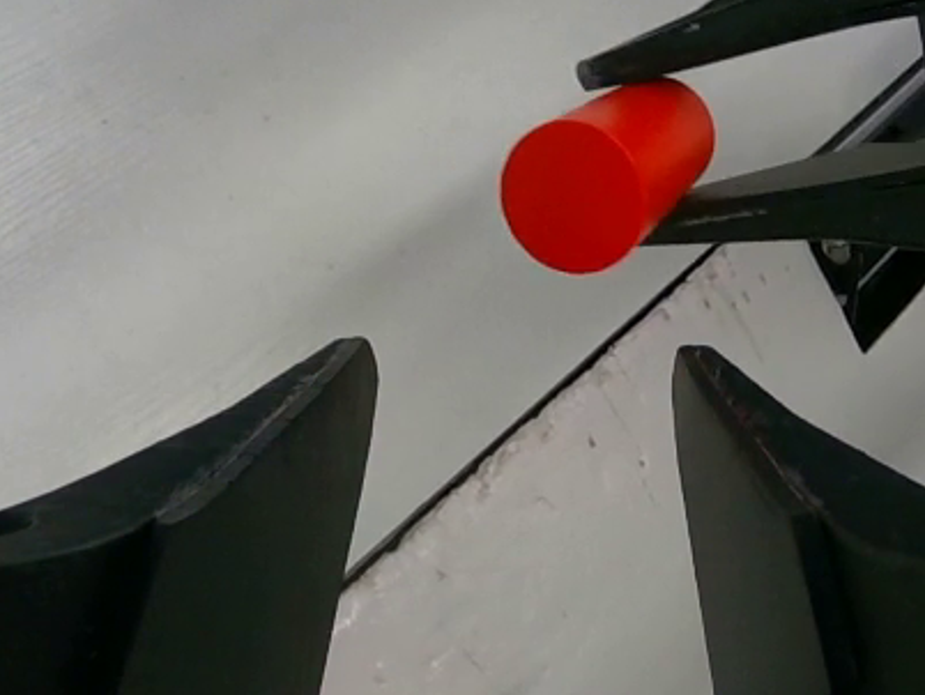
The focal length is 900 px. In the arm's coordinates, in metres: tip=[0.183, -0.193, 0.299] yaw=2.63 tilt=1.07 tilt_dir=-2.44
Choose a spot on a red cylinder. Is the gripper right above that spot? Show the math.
Red cylinder: pixel (590, 180)
Where the gripper would land: (199, 342)
Error right in the image ≈ 0.000 m
Error up in the image ≈ 0.027 m
Image right, in the arm's axes = (cos(yaw), sin(yaw)) = (cos(2.63), sin(2.63)) = (-0.872, 0.490)
Image up, in the arm's axes = (-sin(yaw), cos(yaw)) = (-0.490, -0.872)
Move = error right × image right + error up × image up = 0.000 × (-0.872, 0.490) + 0.027 × (-0.490, -0.872) = (-0.013, -0.024) m
Goal = tip + move = (0.183, -0.193) + (-0.013, -0.024) = (0.170, -0.217) m
Length of the move = √((-0.013)² + (-0.024)²) = 0.027 m
Lined up (within 0.02 m)? 0.027 ≥ 0.02, so no
